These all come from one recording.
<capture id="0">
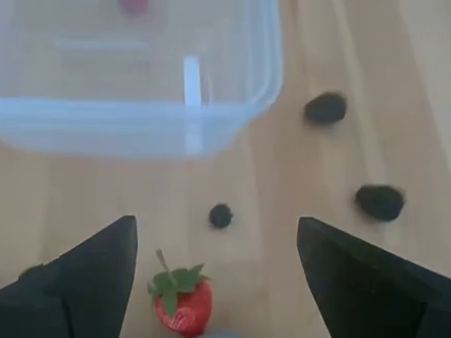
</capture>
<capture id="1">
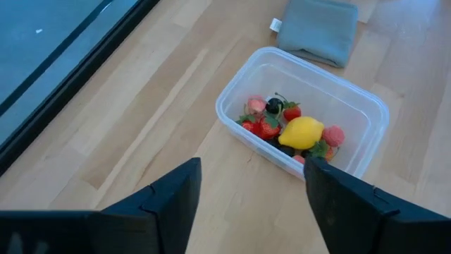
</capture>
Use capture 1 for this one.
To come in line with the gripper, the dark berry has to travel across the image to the left.
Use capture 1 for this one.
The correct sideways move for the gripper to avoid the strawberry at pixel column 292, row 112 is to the left.
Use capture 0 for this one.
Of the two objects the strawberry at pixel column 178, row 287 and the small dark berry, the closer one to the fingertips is the strawberry.
